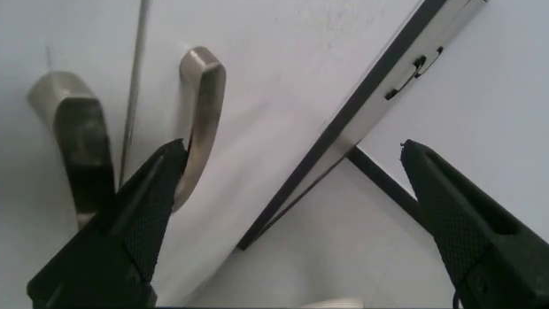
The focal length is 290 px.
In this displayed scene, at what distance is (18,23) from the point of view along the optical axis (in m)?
0.070

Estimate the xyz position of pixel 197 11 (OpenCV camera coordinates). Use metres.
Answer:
(-0.032, -0.058, 0.116)

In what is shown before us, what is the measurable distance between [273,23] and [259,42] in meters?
0.014

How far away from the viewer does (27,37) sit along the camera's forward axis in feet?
0.240

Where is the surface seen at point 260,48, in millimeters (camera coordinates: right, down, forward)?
(-9, -65, 175)

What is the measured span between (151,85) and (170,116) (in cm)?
2.6

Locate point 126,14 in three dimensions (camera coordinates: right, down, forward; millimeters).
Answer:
(-48, -45, 91)

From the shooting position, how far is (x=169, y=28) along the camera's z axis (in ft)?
0.359

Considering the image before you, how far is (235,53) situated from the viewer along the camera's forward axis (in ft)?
0.516

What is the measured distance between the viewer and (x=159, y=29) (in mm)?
105

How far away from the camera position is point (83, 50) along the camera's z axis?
8.7 cm

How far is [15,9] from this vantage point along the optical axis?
68 millimetres

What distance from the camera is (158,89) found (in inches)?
4.92

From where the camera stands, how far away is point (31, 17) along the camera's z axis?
71 millimetres
